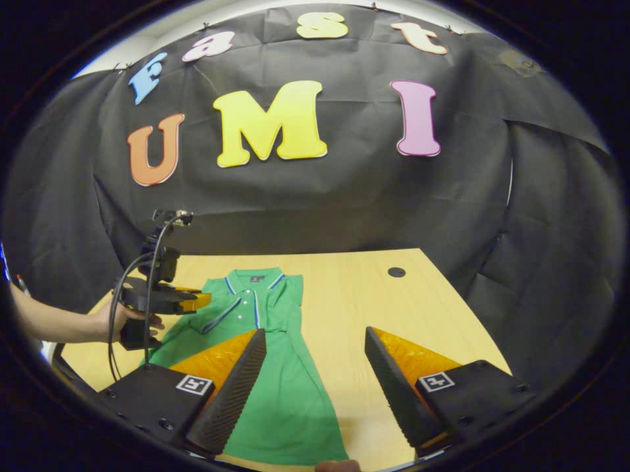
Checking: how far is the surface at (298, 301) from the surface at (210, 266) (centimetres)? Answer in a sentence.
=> The actual distance between the surface at (298, 301) and the surface at (210, 266) is close to 37.2 centimetres.
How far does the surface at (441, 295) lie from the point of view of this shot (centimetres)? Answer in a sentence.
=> The surface at (441, 295) sits 45.0 centimetres from the camera.
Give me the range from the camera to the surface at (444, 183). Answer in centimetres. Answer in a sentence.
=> The surface at (444, 183) lies at roughly 59.5 centimetres from the camera.
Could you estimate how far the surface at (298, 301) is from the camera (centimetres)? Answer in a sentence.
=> Measured from the camera, the surface at (298, 301) is 48.1 centimetres away.
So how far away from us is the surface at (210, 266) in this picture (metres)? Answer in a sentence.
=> Measured from the camera, the surface at (210, 266) is 0.655 metres away.
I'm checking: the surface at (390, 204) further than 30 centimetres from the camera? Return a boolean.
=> true
